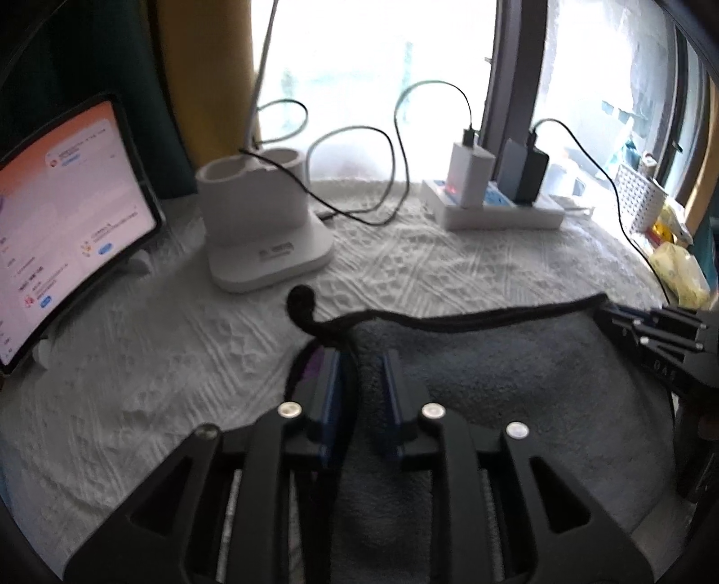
Which of the spot at pixel 410,277 and the spot at pixel 467,369 is at the front, depth-wise? Answer: the spot at pixel 467,369
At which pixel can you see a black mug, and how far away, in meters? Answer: not found
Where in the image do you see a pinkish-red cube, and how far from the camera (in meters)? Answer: no pinkish-red cube in view
farther from camera: the yellowish curtain at 202,81 than the spot at pixel 564,401? True or false? Answer: true
